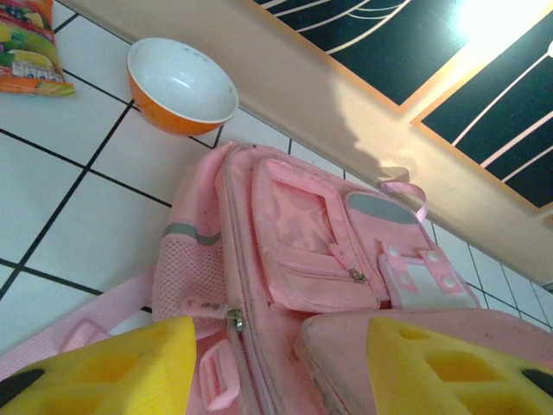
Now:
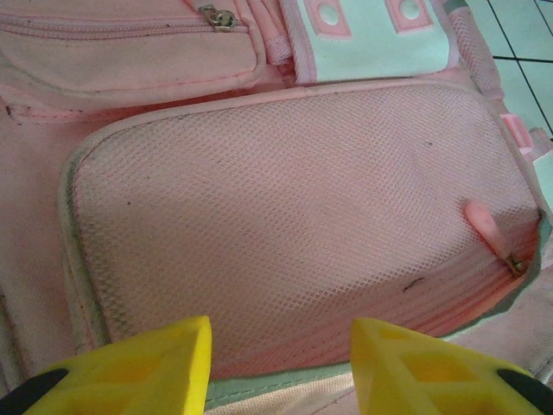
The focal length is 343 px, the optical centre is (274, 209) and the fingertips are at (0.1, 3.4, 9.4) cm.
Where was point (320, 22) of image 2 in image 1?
[400, 282]
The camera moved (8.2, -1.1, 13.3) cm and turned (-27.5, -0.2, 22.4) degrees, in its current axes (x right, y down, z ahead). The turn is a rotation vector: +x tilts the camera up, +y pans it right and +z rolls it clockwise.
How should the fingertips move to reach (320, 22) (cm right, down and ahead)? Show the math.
In image 1: (400, 282)
Lens distortion: small
Corrected for the turn = (400, 282) rotated by (27.5, 0.2, -22.4) degrees = (393, 60)
Parallax in x = 393 - 320 = 73 px
Pixels from centre = 393 - 274 = 119 px
Depth = (focal length * move right - pixels from centre * move ahead) / parallax = (343 * 8.2 - 119 * 13.3) / 73 = (2812.6 - 1582.7) / 73 = 1229.9 / 73 = 16.8 cm
Right of the camera: about 2.2 cm
Down from the camera: about -9.3 cm
Offset = (right, down, depth) - fingertips = (2.2, -9.3, 16.8) - (0.1, 3.4, 9.4) = (2.1, -12.7, 7.4) cm
Between the fingers? no
